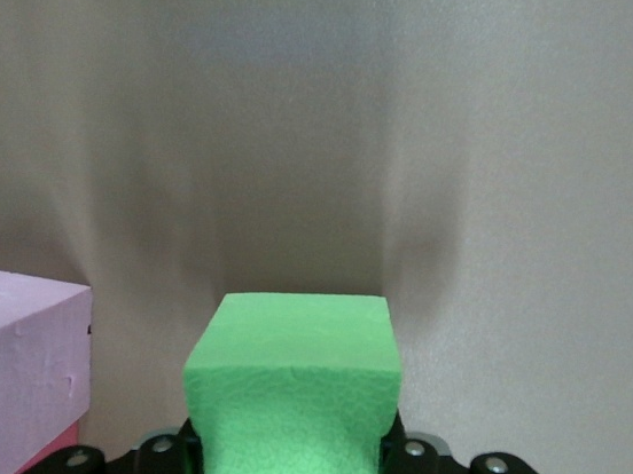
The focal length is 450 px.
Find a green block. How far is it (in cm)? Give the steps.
Position in the image: (292, 376)
Endpoints: (188, 409), (396, 409)
Size in pixels = 396 - 188 = 208 px
Physical size ≈ 5.5 cm
Depth = focal length * physical size / size in pixels = 450 * 5.5 / 208 = 11.9 cm
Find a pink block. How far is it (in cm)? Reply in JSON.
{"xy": [22, 324], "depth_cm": 15.1}
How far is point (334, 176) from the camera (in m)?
0.169
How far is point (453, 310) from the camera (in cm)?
17.6
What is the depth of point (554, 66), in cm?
15.4
